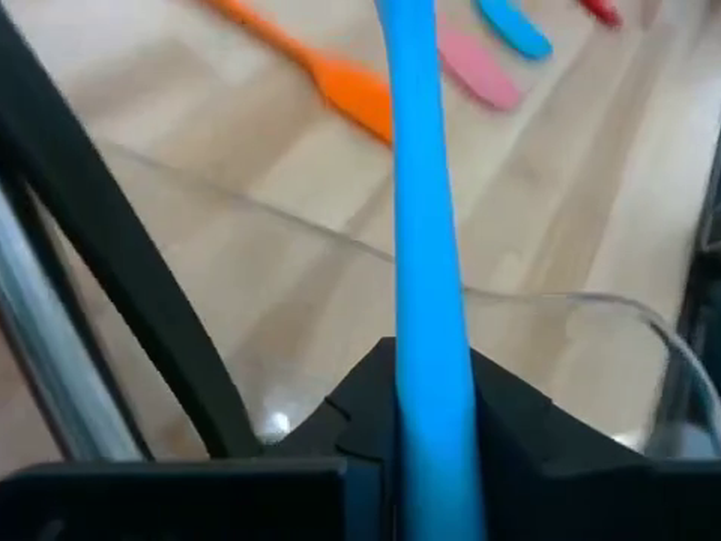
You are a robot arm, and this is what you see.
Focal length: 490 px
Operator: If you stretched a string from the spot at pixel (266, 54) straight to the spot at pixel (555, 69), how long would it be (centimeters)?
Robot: 20.3 cm
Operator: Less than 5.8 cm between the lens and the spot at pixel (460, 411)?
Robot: No
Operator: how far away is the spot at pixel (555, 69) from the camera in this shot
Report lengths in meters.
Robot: 0.332 m
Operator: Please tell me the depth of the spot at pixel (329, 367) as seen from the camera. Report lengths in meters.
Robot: 0.193 m
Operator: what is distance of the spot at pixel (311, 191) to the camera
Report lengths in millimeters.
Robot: 224 mm
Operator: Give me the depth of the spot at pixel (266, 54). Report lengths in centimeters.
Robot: 24.8 cm
